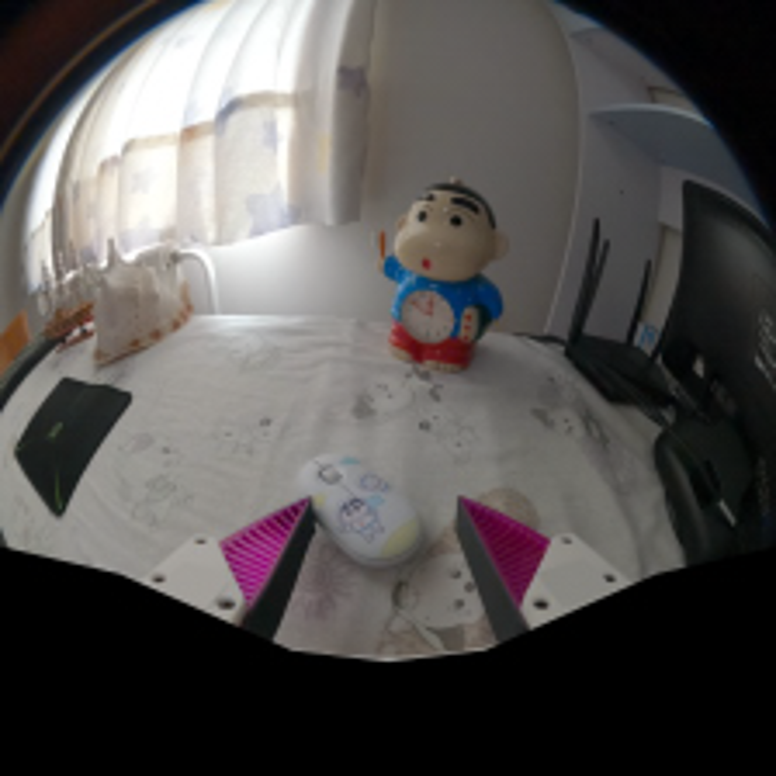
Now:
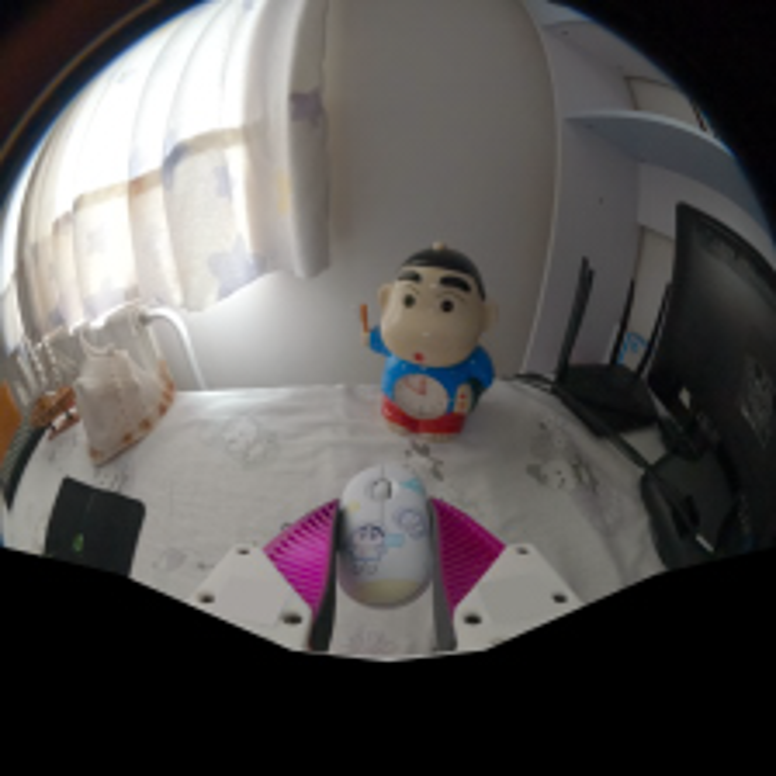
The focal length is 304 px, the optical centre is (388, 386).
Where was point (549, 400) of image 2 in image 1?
[560, 358]
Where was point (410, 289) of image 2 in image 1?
[424, 206]
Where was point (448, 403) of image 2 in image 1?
[454, 325]
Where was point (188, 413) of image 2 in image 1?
[200, 329]
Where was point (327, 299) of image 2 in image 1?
[353, 255]
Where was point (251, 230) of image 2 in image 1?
[289, 182]
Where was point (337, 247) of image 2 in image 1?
[368, 207]
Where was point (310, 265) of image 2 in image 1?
[340, 213]
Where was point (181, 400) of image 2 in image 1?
[196, 320]
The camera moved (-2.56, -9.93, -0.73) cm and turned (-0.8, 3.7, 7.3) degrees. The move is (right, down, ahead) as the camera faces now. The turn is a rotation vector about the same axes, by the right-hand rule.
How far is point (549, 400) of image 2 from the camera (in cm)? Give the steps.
Same point in image 1: (560, 358)
Lens distortion: too large to triangulate
Estimated depth ≈ 44.6 cm
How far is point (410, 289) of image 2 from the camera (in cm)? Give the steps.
Same point in image 1: (424, 206)
Lens distortion: too large to triangulate
Estimated depth ≈ 27.8 cm
